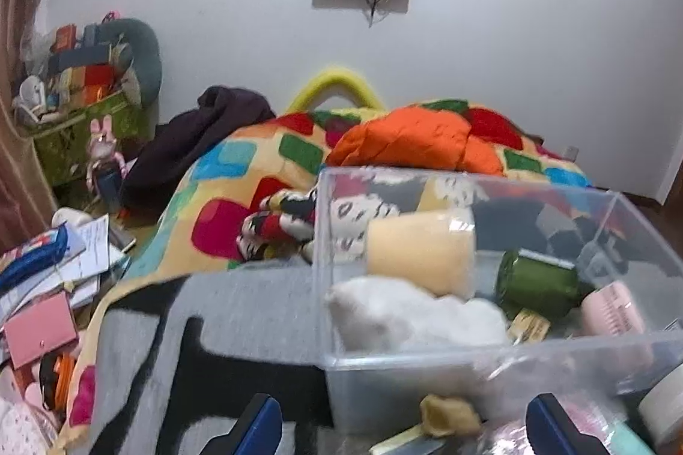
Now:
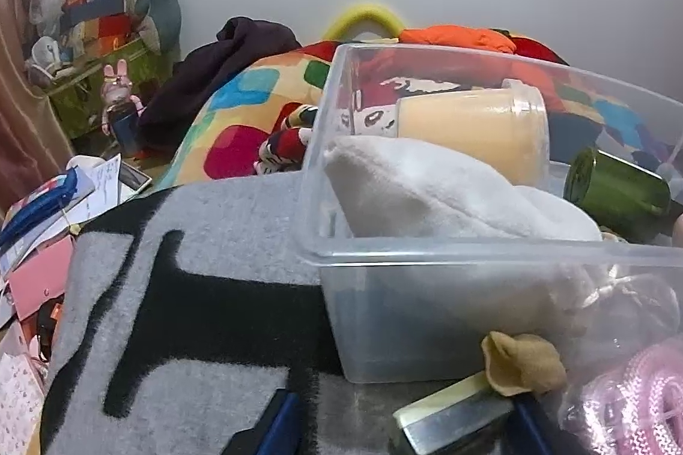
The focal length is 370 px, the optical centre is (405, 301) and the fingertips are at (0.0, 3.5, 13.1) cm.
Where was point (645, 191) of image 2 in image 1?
[558, 280]
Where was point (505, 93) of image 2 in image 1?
[444, 215]
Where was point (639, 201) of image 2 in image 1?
[553, 287]
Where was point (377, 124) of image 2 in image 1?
[348, 218]
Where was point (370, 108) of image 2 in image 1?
[342, 200]
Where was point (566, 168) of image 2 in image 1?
[500, 258]
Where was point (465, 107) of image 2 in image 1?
[414, 231]
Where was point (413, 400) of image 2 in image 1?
[380, 441]
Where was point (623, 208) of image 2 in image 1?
[540, 293]
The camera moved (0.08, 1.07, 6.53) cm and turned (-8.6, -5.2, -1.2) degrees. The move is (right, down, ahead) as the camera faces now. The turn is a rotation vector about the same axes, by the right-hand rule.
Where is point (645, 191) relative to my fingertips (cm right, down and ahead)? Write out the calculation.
Same point in image 1: (558, 280)
Lens distortion: too large to triangulate
Estimated depth ≈ 15.5 cm
Right of the camera ≈ 12.4 cm
Down from the camera ≈ -5.6 cm
From the fingertips = (right, down, depth) - fingertips = (12.4, -5.6, 15.5) - (0.0, 3.5, 13.1) = (12.4, -9.1, 2.4) cm
If I closed now, would that point be between the fingertips? no
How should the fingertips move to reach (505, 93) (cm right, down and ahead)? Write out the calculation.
Same point in image 1: (444, 215)
Lens distortion: too large to triangulate
Estimated depth ≈ 14.1 cm
Right of the camera ≈ 4.4 cm
Down from the camera ≈ -9.2 cm
From the fingertips = (right, down, depth) - fingertips = (4.4, -9.2, 14.1) - (0.0, 3.5, 13.1) = (4.4, -12.7, 1.0) cm
If I closed now, would that point be between the fingertips? no
